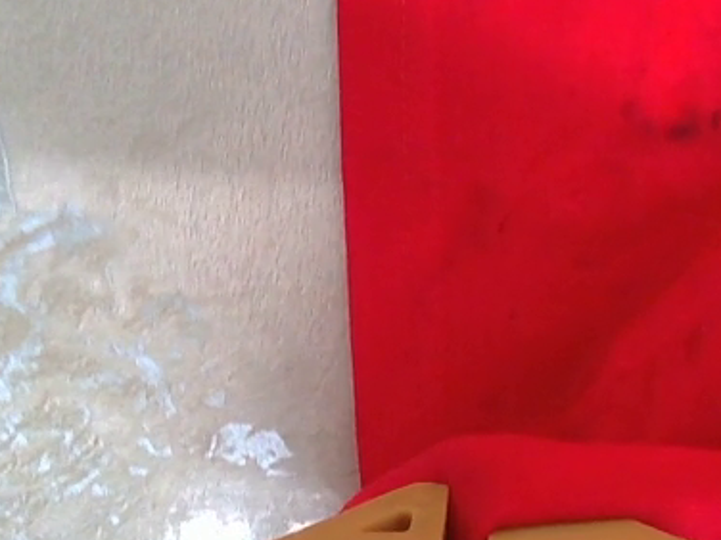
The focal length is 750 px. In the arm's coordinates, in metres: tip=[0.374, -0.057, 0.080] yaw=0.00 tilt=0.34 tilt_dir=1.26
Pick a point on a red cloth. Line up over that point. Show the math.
Red cloth: pixel (706, 66)
Spot straight below the gripper: (430, 374)
Gap right in the image: about 0.053 m
Gap up in the image: about 0.060 m
Image right, in the arm's axes = (cos(yaw), sin(yaw)) = (cos(0.00), sin(0.00)) = (1.000, 0.000)
Image up, in the arm's axes = (-sin(yaw), cos(yaw)) = (0.000, 1.000)
Move = gap right * image right + gap up * image up = 0.053 * (1.000, 0.000) + 0.060 * (0.000, 1.000) = (0.053, 0.060) m
Target = tip + move = (0.374, -0.057) + (0.053, 0.060) = (0.427, 0.003) m
Distance to move = sqrt(0.053^2 + 0.060^2) = 0.080 m
Lined up to begin with (within 0.02 m)? 0.080 >= 0.02, so no
